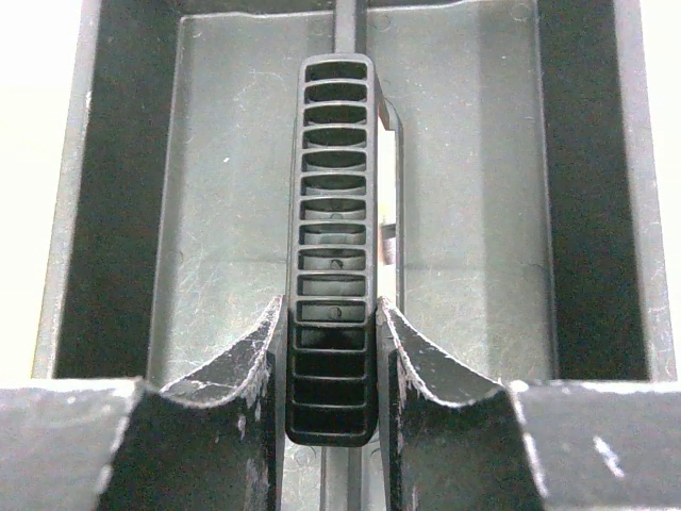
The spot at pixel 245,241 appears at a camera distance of 17.9 centimetres.
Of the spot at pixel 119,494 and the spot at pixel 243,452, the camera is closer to the spot at pixel 119,494.
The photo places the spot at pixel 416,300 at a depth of 17.8 centimetres.
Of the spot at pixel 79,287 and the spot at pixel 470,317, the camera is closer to the spot at pixel 79,287.
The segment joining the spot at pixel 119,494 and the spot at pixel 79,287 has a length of 13.3 centimetres.
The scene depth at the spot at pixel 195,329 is 17.8 centimetres.
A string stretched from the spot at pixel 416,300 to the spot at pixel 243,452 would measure 12.6 centimetres.
